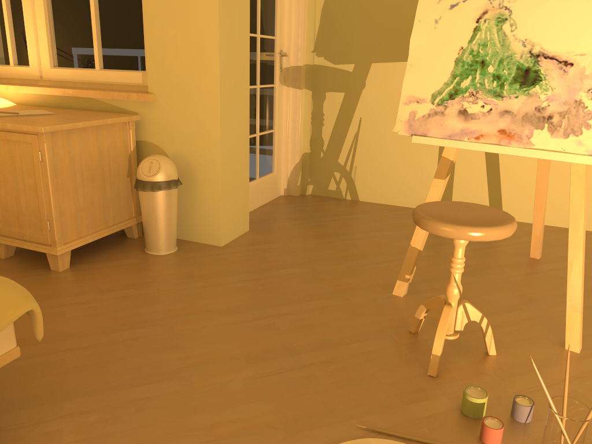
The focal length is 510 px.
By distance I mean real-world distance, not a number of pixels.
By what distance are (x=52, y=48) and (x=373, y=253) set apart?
7.82 feet

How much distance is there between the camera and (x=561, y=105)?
1917 mm

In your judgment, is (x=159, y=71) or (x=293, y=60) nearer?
(x=159, y=71)

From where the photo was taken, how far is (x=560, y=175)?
345cm

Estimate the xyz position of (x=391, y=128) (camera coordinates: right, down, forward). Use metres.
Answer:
(0.71, -0.69, 3.81)

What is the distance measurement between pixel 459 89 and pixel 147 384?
1665 millimetres

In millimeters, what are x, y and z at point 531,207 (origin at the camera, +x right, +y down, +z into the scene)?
(1640, -103, 3579)

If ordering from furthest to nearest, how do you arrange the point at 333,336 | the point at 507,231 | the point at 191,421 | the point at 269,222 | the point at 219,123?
the point at 269,222 → the point at 219,123 → the point at 333,336 → the point at 507,231 → the point at 191,421

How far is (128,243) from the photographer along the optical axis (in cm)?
298

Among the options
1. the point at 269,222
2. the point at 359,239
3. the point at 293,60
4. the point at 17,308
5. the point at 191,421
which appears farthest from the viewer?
the point at 293,60

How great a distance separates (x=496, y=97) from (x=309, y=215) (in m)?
1.77

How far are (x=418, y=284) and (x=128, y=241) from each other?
1.66 meters

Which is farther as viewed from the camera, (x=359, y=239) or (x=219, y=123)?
(x=359, y=239)

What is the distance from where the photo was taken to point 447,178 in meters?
2.28

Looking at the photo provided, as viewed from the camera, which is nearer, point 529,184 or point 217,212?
point 217,212

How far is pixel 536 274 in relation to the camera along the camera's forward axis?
2.70 m

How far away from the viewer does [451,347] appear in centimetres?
198

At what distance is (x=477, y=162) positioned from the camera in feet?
11.9

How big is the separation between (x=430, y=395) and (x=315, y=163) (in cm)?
265

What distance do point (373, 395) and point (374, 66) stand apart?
2687mm

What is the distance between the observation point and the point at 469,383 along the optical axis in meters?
1.76

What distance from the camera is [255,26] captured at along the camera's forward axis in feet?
11.1

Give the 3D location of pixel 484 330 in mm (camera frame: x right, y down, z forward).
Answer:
(698, 402, 1901)
